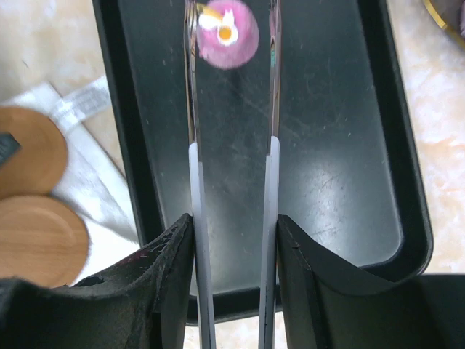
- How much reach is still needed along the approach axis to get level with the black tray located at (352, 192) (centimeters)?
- 9.1 centimeters
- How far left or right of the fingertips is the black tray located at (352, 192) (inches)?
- Right by 3.9 inches
